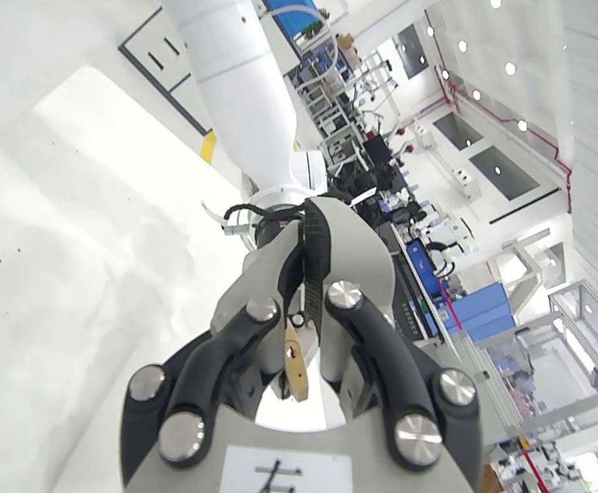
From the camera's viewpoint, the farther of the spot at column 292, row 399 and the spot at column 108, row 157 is the spot at column 292, row 399.
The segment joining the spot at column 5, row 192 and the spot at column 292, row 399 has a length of 0.47m.
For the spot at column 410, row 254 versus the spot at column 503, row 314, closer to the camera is the spot at column 410, row 254.
